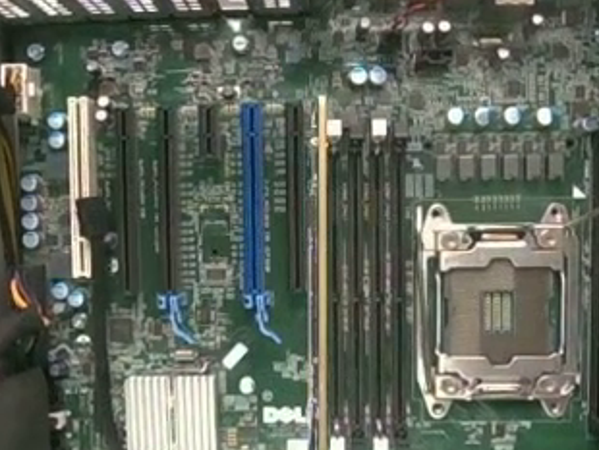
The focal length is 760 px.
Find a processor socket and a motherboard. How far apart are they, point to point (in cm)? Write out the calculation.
Processor socket: pixel (495, 296), depth ≈ 36.3 cm
Motherboard: pixel (499, 257), depth ≈ 36.0 cm
Offset across the image ≈ 1.8 cm
Depth offset = 36.3 − 36.0 = 0.3 cm
Total distance = √(offset across the image² + depth offset²) = √(1.8² + 0.3²) = 1.8 cm
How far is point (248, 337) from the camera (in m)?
0.373
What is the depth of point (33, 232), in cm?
37.1
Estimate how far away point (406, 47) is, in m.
0.360
